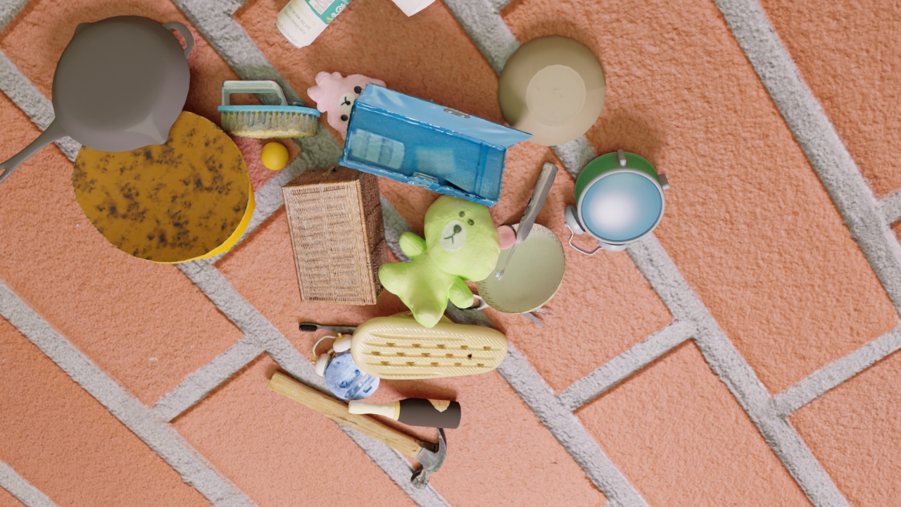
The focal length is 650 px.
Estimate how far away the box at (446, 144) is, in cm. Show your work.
Edges: (348, 122), (504, 166)
True size ≈ 21.4 cm
Size in the image = √((504 - 348)² + (166 - 122)²) = 162 px
Depth = focal length × true size / size in the image = 650 × 21.4 / 162 = 85.9 cm
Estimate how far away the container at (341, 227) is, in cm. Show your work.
Edges: (334, 167), (335, 303)
True size ≈ 19.9 cm
Size in the image = √((335 - 334)² + (303 - 167)²) = 136 px
Depth = focal length × true size / size in the image = 650 × 19.9 / 136 = 95.1 cm
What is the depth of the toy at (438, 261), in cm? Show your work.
Edges: (488, 208), (405, 305)
True size ≈ 18.5 cm
Size in the image = √((488 - 405)² + (305 - 208)²) = 128 px
Depth = focal length × true size / size in the image = 650 × 18.5 / 128 = 93.9 cm
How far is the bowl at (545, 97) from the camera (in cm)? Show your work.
Edges: (553, 35), (553, 145)
True size ≈ 15.2 cm
Size in the image = 145 - 35 = 110 px
Depth = focal length × true size / size in the image = 650 × 15.2 / 110 = 89.8 cm
